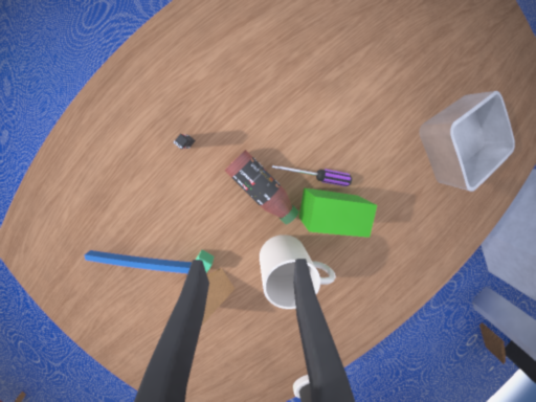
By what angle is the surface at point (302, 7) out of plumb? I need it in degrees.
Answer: 90°
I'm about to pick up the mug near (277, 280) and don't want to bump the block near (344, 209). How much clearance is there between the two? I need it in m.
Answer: 0.034 metres
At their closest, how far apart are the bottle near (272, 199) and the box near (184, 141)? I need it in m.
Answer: 0.065 metres
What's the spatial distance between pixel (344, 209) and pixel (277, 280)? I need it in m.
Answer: 0.170 metres
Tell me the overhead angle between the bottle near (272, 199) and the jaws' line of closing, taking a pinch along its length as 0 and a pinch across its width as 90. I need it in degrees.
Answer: 48°
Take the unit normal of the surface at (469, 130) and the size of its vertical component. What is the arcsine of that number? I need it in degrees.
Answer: 90°
